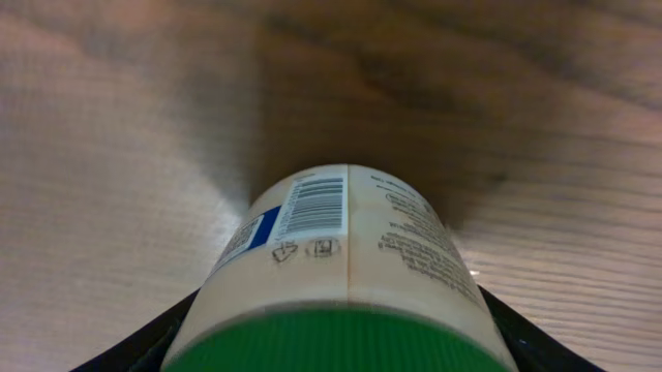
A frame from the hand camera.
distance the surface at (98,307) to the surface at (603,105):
7.6 in.
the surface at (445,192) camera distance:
4.3 in.
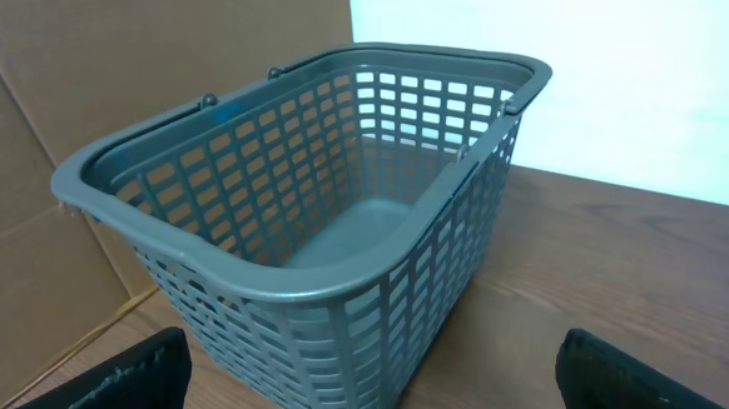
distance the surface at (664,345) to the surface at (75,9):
29.1 in.
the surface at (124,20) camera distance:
18.4 in.
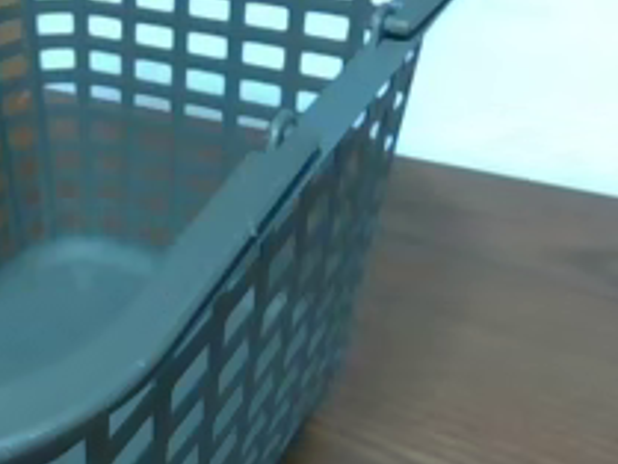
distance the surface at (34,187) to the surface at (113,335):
17.8 in.
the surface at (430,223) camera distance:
30.6 in.
